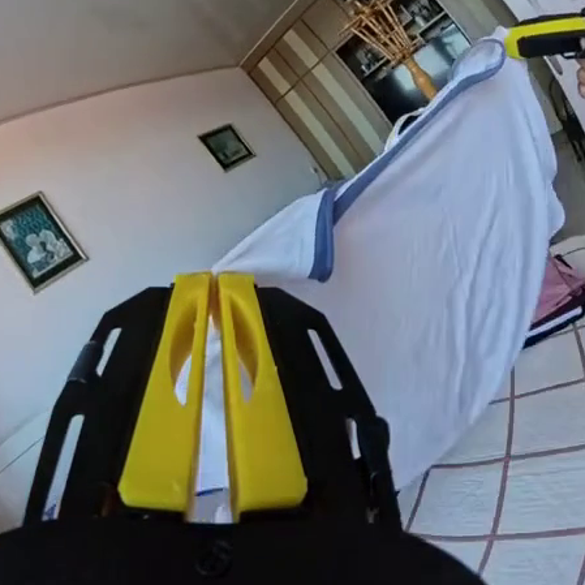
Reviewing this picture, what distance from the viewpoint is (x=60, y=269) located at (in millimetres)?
2165

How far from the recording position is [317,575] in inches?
1.88

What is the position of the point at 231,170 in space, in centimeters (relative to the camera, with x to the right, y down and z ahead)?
(-56.2, -119.0, 341.8)

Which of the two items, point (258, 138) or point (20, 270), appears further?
point (258, 138)

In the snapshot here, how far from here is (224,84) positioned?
3766 mm

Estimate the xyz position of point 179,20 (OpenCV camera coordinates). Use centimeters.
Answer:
(-82.8, -232.0, 249.8)

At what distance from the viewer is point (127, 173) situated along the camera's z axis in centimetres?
267.2

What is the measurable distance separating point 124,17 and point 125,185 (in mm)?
1334

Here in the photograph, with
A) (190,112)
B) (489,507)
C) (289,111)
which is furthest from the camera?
(289,111)

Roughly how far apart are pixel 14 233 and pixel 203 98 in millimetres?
2452

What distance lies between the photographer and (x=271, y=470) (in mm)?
68

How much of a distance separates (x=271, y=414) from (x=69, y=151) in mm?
3077

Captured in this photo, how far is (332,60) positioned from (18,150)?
3375 millimetres

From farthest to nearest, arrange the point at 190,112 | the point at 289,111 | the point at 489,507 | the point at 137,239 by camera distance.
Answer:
the point at 289,111 > the point at 190,112 > the point at 137,239 > the point at 489,507

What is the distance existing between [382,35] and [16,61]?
7.450ft

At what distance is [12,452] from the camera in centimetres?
168.0

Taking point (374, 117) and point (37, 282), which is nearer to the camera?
point (37, 282)

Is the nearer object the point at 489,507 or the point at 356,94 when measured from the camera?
the point at 489,507

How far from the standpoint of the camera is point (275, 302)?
110mm

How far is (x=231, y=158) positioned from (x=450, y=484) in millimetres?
3347

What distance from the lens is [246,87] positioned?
3.995m

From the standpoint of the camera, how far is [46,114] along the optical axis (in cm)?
230.8

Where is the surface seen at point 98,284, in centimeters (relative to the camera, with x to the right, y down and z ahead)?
(-134.9, -5.0, 232.3)
